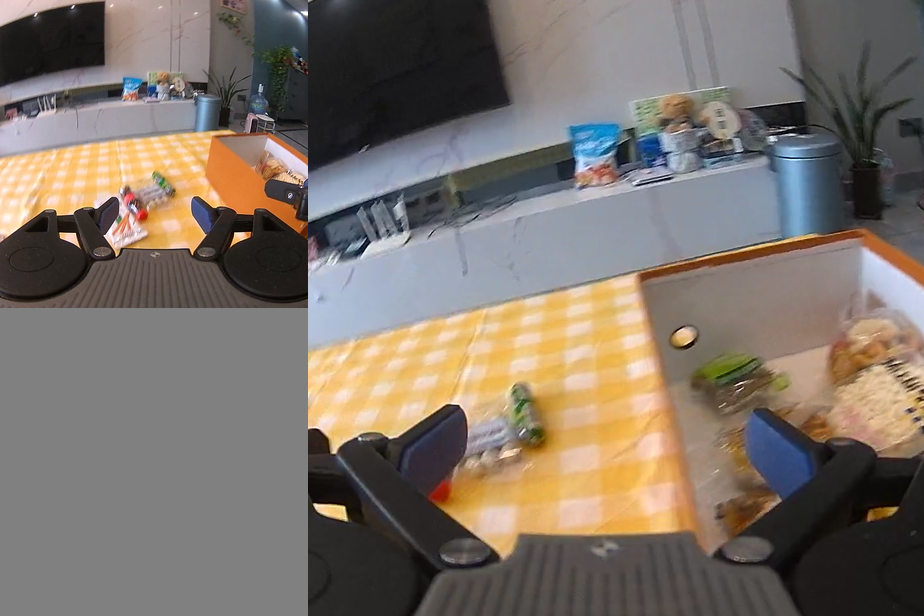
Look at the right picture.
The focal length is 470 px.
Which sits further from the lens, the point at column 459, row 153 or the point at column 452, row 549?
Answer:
the point at column 459, row 153
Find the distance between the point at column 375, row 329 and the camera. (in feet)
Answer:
5.4ft
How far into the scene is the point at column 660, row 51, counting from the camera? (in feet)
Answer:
5.3ft
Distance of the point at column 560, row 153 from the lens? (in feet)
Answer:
5.7ft
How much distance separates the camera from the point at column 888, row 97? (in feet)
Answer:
5.7ft
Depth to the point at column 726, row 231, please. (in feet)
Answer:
5.5ft
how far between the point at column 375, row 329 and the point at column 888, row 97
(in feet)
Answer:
7.7ft
